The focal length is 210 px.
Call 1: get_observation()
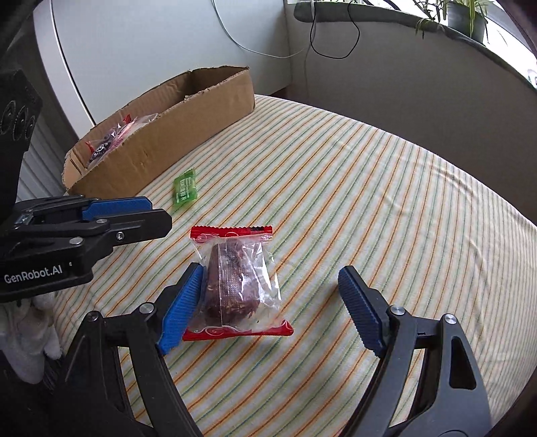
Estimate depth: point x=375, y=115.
Estimated at 20.2 inches.

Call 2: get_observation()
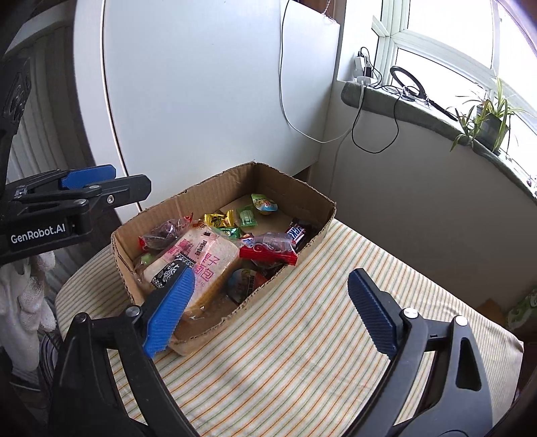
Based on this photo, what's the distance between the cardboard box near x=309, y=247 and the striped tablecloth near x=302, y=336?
~4.0 inches

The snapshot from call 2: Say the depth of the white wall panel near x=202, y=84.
Depth: 10.5 inches.

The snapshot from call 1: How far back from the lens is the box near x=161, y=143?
Somewhere near 7.1 inches.

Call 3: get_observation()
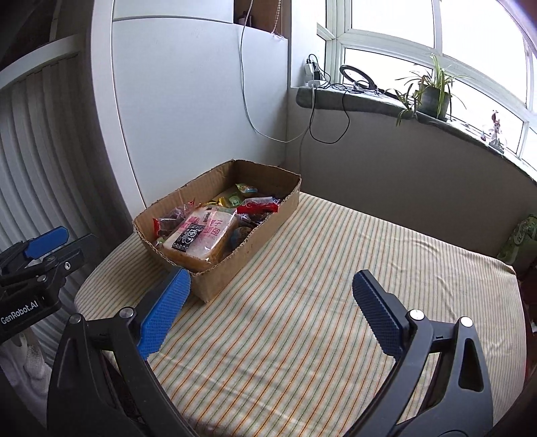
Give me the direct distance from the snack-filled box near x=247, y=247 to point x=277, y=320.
Roughly 3.8 inches.

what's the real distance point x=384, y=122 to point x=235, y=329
Best guess: 27.7 inches.

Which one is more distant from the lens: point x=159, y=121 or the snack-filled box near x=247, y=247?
Point x=159, y=121.

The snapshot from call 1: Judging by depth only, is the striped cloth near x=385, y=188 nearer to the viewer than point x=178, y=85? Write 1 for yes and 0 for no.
1

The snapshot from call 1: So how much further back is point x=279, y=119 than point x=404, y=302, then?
By about 5.3 inches.

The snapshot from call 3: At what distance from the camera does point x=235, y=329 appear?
Depth: 8.2 inches.

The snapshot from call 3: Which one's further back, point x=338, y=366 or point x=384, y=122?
Point x=384, y=122 is deeper.

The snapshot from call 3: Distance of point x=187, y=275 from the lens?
That's 4.1 inches.

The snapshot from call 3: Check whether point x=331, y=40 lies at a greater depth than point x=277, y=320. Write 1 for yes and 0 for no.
1

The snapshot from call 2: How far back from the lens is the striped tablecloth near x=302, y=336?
That's 7.7 inches.

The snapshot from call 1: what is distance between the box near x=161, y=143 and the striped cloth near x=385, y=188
Somewhere around 8.5 inches.

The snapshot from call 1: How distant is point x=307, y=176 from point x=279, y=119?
Roughly 4.2 inches.

